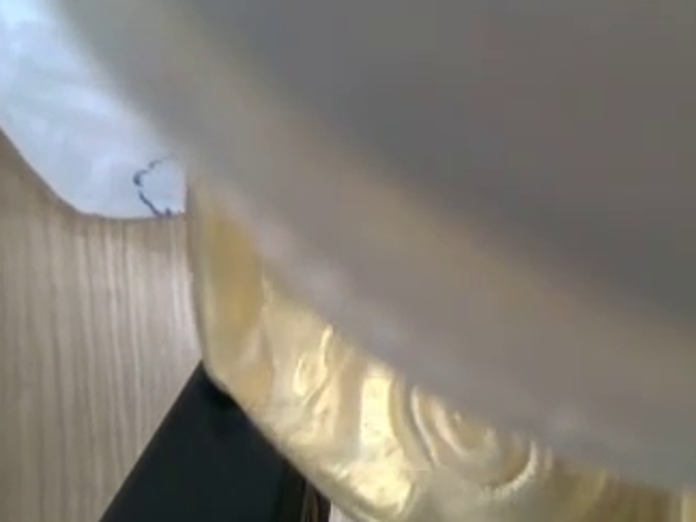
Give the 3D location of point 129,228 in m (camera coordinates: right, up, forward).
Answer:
(-0.084, 0.013, 0.295)

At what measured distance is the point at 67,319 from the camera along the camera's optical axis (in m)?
0.272

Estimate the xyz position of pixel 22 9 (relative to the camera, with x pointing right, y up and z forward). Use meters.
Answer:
(-0.108, 0.086, 0.255)

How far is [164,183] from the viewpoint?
29.7 cm

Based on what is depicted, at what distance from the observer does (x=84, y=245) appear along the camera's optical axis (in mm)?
285

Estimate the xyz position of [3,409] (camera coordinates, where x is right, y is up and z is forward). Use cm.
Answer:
(-11.0, -4.8, 25.3)

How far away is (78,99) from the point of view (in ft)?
0.878

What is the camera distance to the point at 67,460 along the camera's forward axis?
0.829 feet

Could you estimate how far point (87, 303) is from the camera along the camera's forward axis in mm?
276

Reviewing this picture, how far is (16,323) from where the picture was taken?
0.265 metres

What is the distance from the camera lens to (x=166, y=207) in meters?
0.300

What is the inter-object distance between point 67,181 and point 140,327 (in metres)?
0.063

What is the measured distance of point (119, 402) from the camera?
26.6cm
